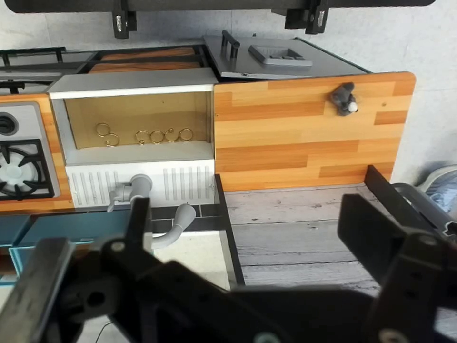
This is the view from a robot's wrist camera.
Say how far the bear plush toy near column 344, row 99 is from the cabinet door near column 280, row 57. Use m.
0.215 metres
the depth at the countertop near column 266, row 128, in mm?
772 millimetres
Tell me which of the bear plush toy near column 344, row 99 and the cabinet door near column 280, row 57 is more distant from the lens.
the cabinet door
